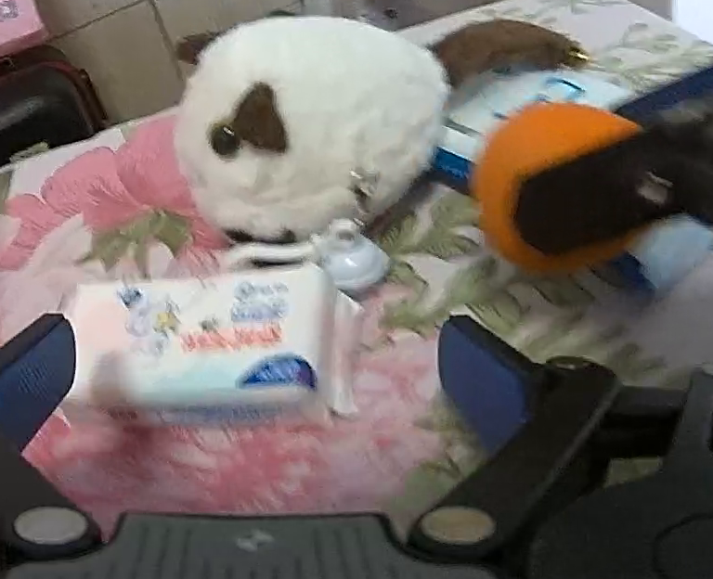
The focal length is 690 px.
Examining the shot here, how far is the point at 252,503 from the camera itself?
6.49 inches

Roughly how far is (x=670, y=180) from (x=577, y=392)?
3.6cm

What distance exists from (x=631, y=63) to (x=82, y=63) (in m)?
0.84

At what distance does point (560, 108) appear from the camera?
150 mm

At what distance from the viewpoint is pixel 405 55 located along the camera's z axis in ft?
0.68

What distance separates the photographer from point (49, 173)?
292mm

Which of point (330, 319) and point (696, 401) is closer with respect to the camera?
point (696, 401)

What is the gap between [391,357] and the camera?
192mm

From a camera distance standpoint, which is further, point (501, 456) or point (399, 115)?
point (399, 115)

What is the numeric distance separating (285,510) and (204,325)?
0.05m

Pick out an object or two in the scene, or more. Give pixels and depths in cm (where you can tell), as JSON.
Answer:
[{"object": "sponge", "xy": [544, 148]}, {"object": "small white wipes pack", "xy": [205, 348], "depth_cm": 17.4}]

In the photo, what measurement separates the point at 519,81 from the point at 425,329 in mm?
105

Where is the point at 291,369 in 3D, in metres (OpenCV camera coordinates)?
(-0.015, 0.019, 0.166)

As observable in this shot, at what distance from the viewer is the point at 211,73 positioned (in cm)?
19.0

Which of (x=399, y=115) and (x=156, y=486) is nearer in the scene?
(x=156, y=486)

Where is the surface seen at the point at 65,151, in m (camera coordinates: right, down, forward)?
(-0.137, -0.063, 0.303)

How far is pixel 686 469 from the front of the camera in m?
0.07

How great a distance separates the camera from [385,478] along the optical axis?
165mm
